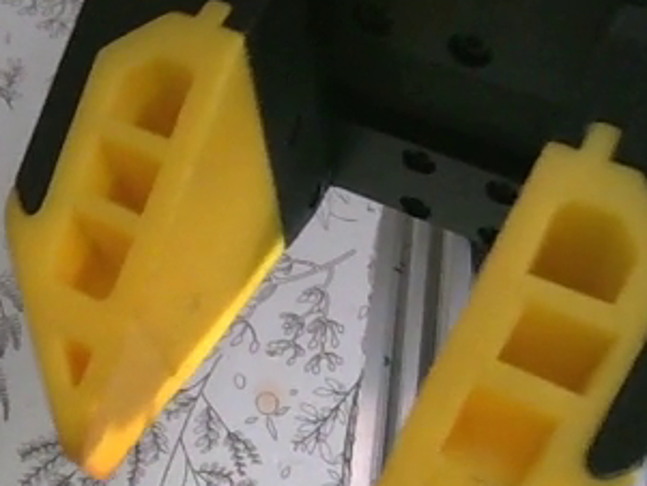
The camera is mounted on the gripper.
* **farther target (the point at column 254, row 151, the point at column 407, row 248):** point at column 407, row 248
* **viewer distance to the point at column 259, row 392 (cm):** 32.5
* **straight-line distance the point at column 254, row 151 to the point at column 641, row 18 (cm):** 5.5
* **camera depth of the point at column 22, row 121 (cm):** 36.0
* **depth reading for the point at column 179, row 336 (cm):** 12.6
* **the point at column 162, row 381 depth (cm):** 12.6
